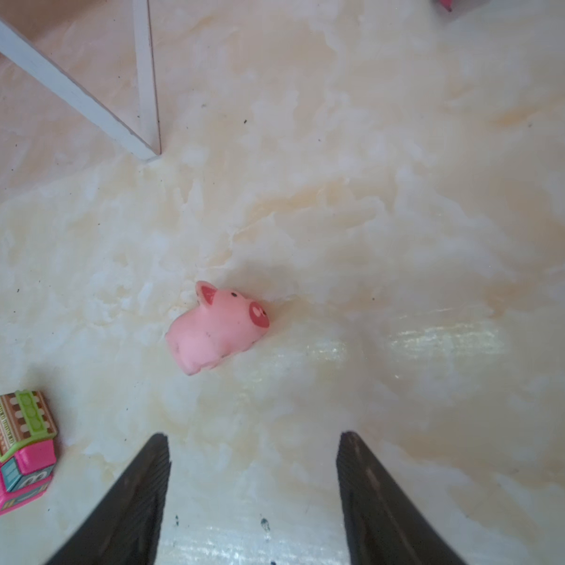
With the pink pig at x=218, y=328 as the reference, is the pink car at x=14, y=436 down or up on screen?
down

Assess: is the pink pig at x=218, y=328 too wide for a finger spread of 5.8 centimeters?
nope

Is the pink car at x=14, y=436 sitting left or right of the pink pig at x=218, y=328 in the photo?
left

